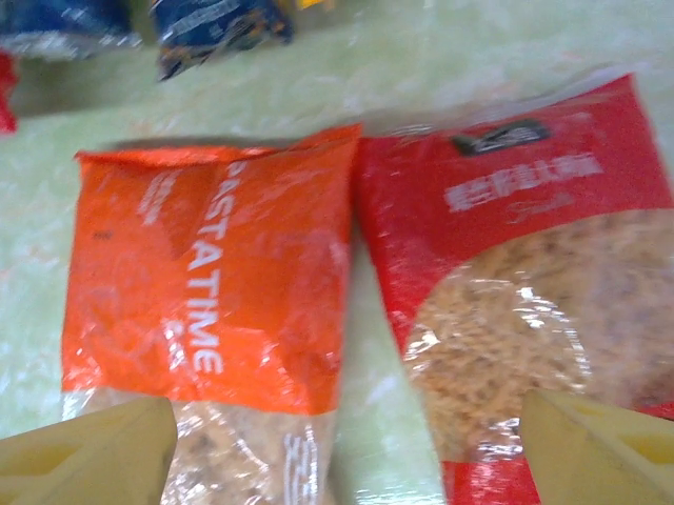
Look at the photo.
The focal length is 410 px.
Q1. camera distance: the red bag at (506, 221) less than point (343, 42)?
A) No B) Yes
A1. B

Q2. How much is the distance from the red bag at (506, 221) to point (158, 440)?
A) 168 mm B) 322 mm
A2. A

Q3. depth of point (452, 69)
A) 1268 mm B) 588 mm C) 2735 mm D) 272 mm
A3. D

